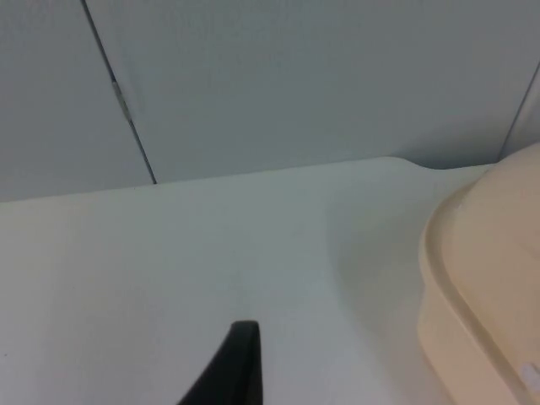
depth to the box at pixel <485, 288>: 31.4 cm
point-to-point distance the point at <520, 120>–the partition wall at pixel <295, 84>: 25.6 cm
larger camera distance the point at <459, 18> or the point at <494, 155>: The point at <494, 155>
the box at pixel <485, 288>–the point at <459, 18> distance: 25.5 cm
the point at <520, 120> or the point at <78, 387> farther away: The point at <520, 120>
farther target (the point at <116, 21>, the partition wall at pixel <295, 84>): The partition wall at pixel <295, 84>
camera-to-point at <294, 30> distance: 44.1 cm
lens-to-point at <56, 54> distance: 43.4 cm
